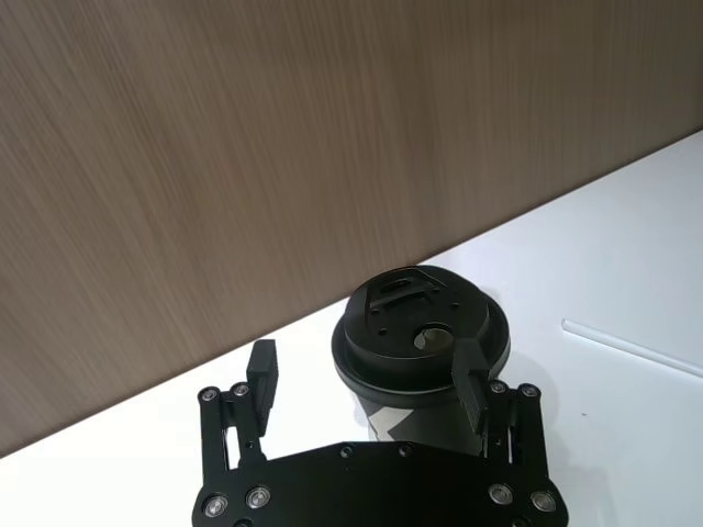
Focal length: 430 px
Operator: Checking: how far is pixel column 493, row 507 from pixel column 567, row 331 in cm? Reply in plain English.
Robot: Around 24.9 centimetres.
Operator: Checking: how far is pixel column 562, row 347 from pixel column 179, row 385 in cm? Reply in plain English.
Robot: Around 30.7 centimetres.
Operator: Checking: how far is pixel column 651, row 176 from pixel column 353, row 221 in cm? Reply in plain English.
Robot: Around 38.6 centimetres.
